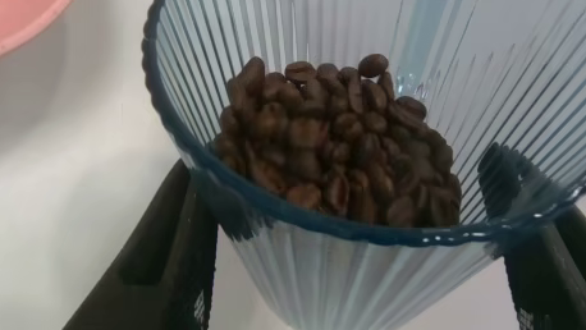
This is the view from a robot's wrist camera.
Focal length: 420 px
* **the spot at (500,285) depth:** 41.9 centimetres.
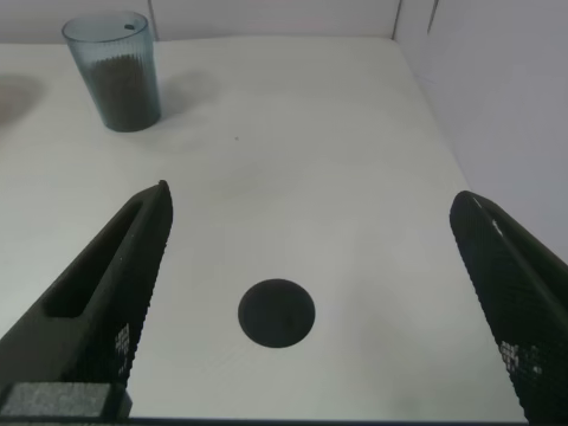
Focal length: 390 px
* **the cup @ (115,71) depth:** 39.0 centimetres.
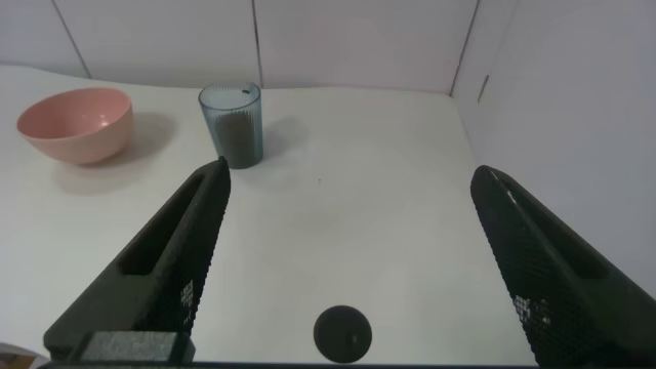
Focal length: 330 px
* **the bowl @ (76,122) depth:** 53.8 centimetres.
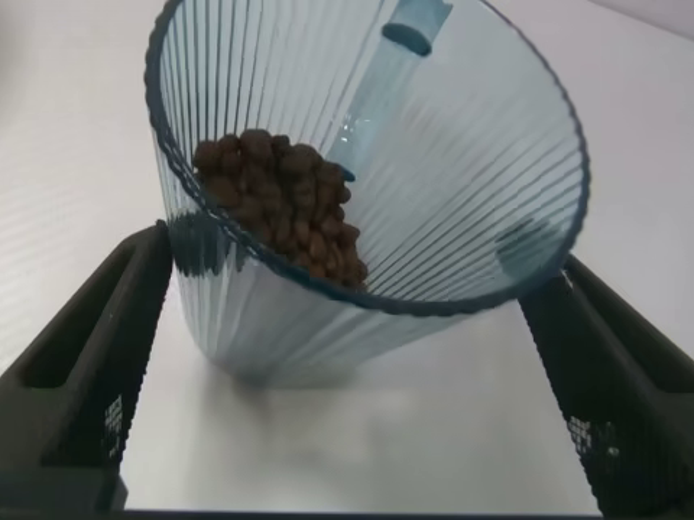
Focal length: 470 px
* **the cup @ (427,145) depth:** 13.5 centimetres.
